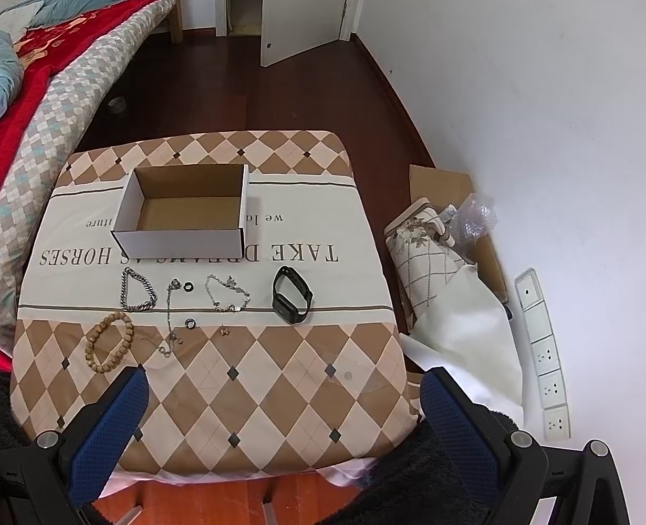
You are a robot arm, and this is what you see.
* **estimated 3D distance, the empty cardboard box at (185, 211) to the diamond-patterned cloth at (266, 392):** 30 cm
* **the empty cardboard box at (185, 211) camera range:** 47 cm
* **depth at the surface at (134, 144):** 53 cm
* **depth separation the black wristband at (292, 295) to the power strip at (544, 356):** 23 cm
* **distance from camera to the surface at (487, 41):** 76 cm
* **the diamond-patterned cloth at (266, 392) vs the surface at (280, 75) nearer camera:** the diamond-patterned cloth at (266, 392)
